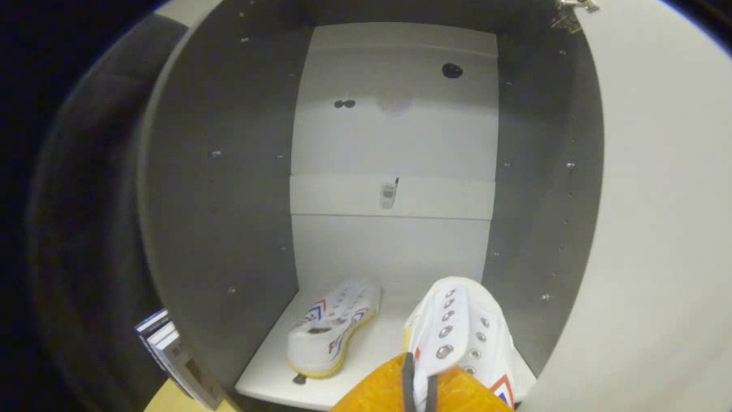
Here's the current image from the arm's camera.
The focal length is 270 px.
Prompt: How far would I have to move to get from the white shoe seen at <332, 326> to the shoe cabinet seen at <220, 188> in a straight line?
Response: 21.0 cm

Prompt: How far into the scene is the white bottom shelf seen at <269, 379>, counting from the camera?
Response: 22.1 cm

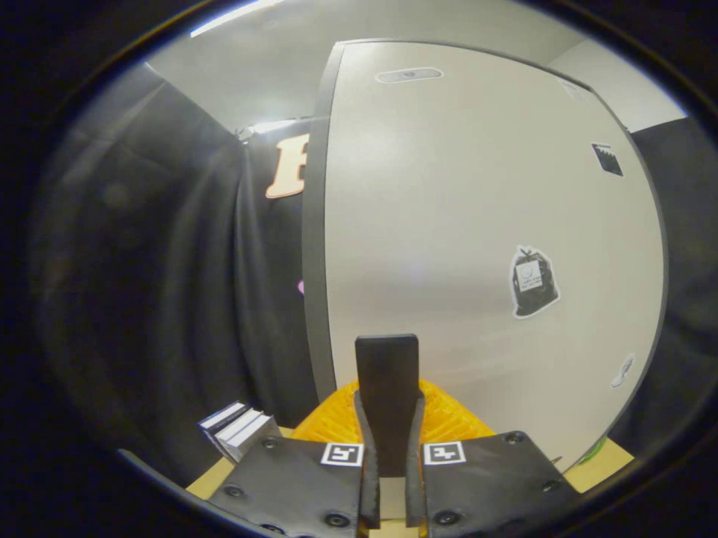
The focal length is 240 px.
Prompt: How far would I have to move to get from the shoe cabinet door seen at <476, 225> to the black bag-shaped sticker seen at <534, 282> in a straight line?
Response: 5.7 cm

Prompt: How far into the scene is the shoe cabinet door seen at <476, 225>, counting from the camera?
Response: 13.6 cm

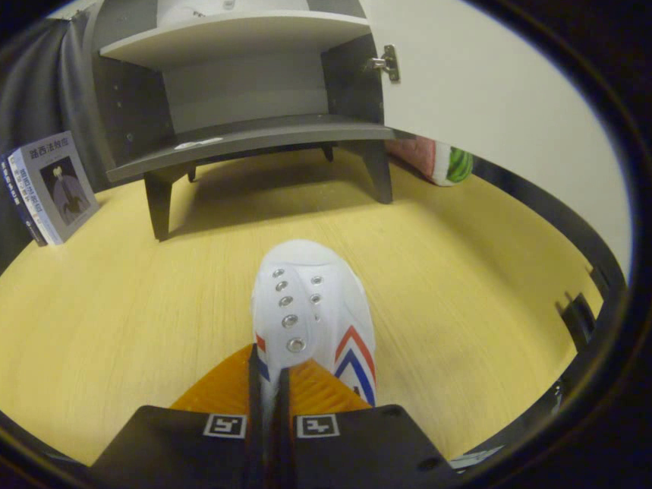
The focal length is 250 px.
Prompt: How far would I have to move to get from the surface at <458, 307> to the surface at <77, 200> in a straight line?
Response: 68.9 cm

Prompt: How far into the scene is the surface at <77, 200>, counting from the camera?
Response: 32.6 cm

